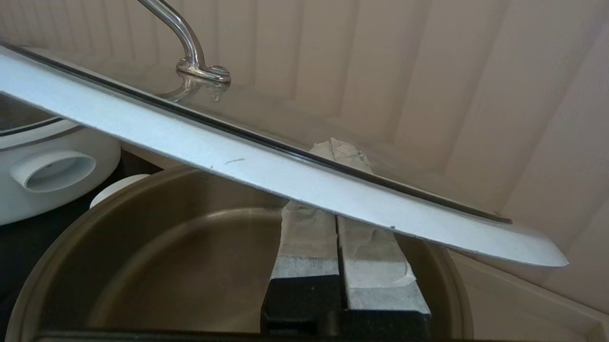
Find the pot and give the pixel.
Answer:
(166, 246)

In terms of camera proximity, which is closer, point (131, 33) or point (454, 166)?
point (454, 166)

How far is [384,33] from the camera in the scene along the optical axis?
14.45 inches

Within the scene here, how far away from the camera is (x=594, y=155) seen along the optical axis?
309mm

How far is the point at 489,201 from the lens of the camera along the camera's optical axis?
0.375m

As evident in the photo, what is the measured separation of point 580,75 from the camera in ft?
0.961

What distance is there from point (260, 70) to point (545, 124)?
14.77 inches

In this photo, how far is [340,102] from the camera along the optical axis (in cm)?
42.9

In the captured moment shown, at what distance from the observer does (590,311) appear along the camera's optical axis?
356 millimetres

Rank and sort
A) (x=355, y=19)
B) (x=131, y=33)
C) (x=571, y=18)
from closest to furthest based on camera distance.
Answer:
(x=571, y=18) < (x=355, y=19) < (x=131, y=33)

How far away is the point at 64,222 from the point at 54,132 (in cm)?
13.0

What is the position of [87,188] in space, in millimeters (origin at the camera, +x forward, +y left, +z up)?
(450, 324, -24)

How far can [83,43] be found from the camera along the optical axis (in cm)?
68.9

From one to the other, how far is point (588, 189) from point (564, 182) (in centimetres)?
2.2

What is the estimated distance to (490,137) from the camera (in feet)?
1.149

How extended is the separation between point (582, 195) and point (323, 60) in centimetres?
34.0

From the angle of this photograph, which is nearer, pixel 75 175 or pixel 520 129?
pixel 520 129

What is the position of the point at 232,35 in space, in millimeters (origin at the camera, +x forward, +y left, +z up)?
(481, 116, 216)
